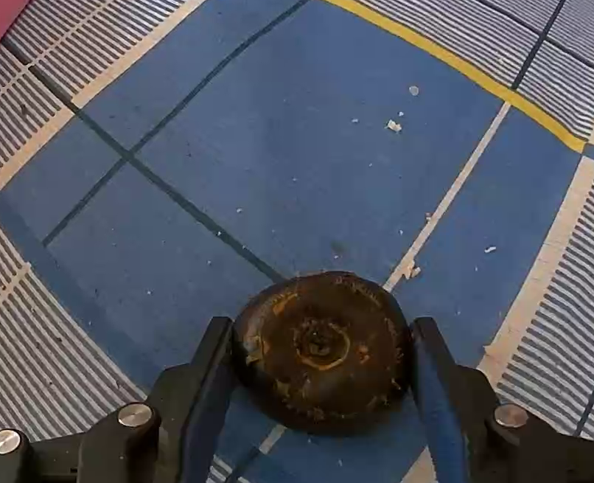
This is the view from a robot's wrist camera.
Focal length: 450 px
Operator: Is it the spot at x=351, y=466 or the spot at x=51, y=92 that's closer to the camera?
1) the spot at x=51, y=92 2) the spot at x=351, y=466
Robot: 2
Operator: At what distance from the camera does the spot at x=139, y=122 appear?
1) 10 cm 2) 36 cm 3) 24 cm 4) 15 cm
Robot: 4
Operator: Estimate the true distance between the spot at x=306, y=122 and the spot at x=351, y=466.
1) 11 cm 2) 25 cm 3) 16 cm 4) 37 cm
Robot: 1
